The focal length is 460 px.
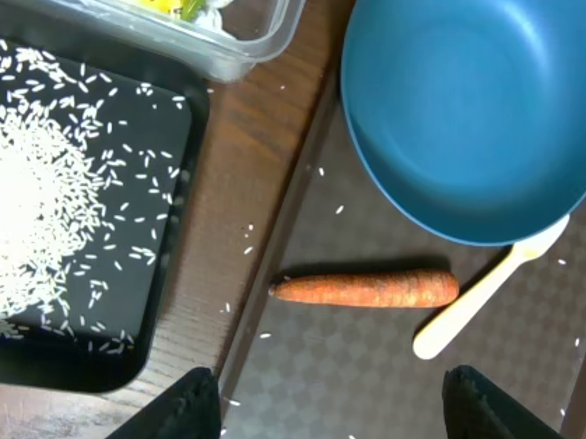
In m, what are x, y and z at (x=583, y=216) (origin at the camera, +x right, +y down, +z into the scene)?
(0.238, -0.003, 0.352)

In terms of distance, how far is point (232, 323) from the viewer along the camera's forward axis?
303 mm

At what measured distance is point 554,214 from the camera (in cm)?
29.2

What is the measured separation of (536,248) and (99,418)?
0.329m

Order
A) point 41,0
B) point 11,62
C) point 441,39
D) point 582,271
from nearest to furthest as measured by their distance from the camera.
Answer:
1. point 41,0
2. point 11,62
3. point 441,39
4. point 582,271

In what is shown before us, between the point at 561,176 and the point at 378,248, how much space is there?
0.458 feet

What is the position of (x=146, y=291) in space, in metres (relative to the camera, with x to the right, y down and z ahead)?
(-0.091, 0.045, 0.289)

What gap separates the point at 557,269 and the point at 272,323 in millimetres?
233

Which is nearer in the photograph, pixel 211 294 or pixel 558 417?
pixel 211 294

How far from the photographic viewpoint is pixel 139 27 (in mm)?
210

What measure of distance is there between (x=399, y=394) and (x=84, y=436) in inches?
8.32

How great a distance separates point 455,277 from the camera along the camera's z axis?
322mm

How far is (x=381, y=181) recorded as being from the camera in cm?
28.5

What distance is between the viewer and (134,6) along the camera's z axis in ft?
0.633

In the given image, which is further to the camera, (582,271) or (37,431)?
(582,271)

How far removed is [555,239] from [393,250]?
0.141 metres

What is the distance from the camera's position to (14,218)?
273mm

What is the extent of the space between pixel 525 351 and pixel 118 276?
0.307 meters

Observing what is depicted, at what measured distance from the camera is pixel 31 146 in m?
0.273

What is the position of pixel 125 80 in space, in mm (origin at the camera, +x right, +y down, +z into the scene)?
(-100, -83, 282)

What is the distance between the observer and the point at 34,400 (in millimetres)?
283

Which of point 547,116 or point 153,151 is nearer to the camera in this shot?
point 153,151

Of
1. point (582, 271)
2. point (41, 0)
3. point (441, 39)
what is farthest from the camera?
point (582, 271)
